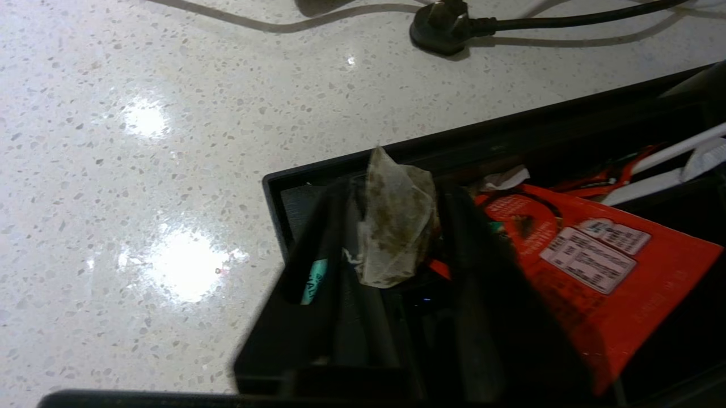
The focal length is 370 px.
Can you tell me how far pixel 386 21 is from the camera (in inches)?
9.94

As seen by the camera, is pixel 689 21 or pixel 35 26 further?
pixel 689 21

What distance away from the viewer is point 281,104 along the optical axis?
22.7 cm

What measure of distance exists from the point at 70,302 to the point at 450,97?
24.9cm

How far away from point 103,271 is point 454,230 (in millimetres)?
186

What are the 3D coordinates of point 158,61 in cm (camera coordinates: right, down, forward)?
(-12.4, -8.7, 21.8)

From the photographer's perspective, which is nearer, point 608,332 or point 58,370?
point 608,332

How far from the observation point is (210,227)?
0.666 ft

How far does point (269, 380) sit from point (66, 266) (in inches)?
7.20

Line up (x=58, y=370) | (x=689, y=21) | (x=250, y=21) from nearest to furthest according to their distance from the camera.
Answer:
(x=58, y=370)
(x=250, y=21)
(x=689, y=21)

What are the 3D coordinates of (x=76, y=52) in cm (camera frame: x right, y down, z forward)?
(-16.8, -9.0, 21.2)

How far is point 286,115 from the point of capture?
226 millimetres

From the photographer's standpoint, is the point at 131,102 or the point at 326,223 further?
the point at 131,102

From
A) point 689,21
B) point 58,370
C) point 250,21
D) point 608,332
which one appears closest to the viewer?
point 608,332

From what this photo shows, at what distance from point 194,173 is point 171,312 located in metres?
0.077

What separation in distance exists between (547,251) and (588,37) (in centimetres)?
24.1

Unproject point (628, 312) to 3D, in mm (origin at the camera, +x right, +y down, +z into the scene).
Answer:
(72, 29, 100)

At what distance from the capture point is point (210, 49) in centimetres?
22.4

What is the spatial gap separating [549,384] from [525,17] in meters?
0.271

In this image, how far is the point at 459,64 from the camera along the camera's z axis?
25.5cm

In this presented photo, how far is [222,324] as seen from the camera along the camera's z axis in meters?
0.189

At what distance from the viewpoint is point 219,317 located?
19.1 centimetres

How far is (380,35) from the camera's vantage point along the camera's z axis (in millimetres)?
250
